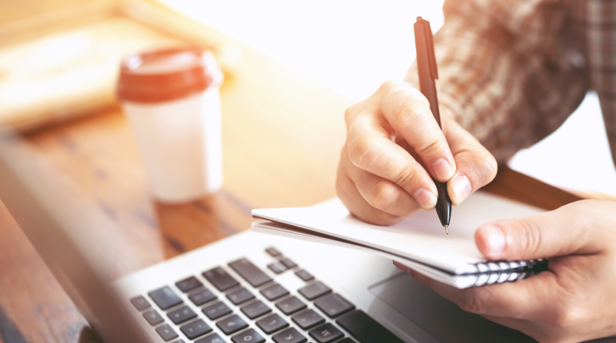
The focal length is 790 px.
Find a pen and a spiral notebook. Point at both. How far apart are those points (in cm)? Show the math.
Pen: pixel (430, 94), depth ~ 47.8 cm
Spiral notebook: pixel (413, 238), depth ~ 42.6 cm
Offset in the image plane ~ 8.5 cm
Depth offset = 47.8 - 42.6 = 5.2 cm
Total distance = sqrt(offset in the image plane**2 + depth offset**2) = sqrt(8.5**2 + 5.2**2) = 10.0 cm
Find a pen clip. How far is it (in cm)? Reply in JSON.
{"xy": [430, 48], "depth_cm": 47.7}
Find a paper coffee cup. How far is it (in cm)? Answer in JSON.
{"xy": [175, 119], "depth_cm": 59.2}
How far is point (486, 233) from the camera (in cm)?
38.3
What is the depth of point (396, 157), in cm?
44.0
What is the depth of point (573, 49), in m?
0.730
